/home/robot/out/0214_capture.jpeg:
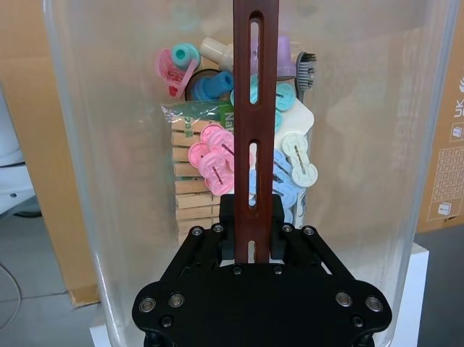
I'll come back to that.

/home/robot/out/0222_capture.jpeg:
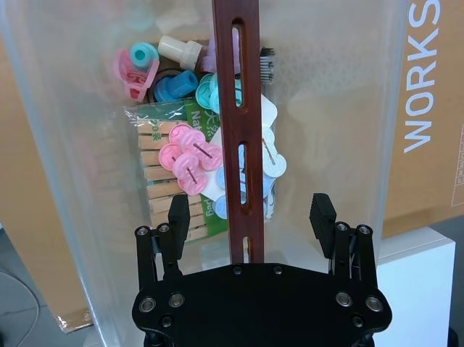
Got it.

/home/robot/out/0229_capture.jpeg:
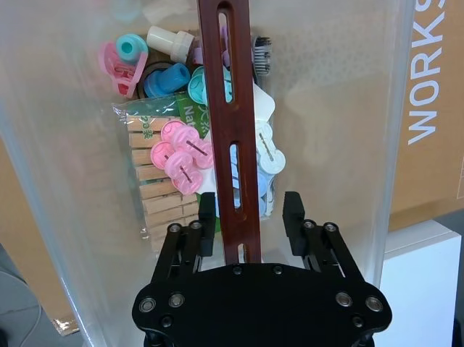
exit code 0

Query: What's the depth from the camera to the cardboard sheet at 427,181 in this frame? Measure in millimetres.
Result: Somewhere near 381 mm.
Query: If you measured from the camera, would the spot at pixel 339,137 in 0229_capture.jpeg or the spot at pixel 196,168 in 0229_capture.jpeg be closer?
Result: The spot at pixel 196,168 in 0229_capture.jpeg is nearer the lens.
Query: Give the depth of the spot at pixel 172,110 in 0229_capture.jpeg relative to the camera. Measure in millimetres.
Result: Roughly 248 mm.
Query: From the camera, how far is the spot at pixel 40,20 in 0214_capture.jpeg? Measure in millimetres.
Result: Depth: 286 mm.
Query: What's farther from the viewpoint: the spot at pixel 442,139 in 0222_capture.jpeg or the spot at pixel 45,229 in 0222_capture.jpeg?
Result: The spot at pixel 442,139 in 0222_capture.jpeg is further.
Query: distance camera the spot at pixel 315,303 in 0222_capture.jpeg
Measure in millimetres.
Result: It's roughly 106 mm from the lens.
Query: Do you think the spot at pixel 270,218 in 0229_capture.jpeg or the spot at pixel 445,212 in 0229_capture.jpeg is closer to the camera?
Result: Should be the spot at pixel 270,218 in 0229_capture.jpeg.
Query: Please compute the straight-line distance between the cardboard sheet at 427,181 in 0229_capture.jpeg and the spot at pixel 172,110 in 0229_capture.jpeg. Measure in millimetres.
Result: Around 350 mm, point to point.
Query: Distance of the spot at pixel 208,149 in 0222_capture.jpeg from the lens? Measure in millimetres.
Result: Close to 260 mm.
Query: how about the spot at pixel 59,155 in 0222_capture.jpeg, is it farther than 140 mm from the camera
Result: Yep
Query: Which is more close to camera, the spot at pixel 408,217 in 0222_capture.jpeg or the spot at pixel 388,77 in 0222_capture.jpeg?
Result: It looks like the spot at pixel 388,77 in 0222_capture.jpeg is nearer.
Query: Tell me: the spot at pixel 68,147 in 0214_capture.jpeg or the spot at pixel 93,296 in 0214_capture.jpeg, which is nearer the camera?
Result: Pretty sure it's the spot at pixel 68,147 in 0214_capture.jpeg.
